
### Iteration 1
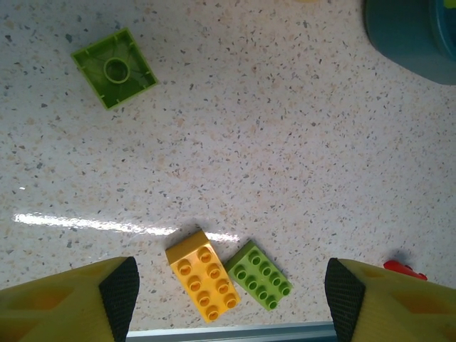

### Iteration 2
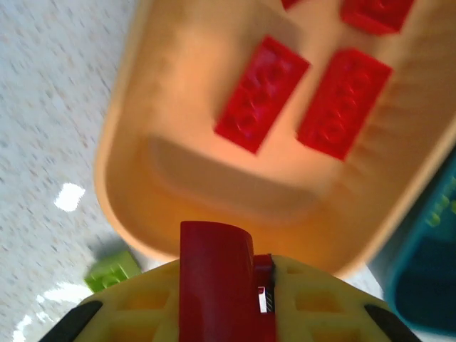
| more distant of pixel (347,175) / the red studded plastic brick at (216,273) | pixel (347,175) |
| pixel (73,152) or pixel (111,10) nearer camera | pixel (111,10) |
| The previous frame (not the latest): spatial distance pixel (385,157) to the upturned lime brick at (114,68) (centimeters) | 24.5 |
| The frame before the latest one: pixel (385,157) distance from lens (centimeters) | 26.4 |
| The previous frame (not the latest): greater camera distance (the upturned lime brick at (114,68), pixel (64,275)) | upturned lime brick at (114,68) |
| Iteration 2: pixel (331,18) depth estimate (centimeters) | 17.3 |
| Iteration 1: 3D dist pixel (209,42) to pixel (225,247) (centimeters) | 15.2 |
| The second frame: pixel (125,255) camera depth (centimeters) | 21.7 |
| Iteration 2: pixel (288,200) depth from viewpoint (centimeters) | 21.7 |
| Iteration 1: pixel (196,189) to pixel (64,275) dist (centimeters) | 12.9 |
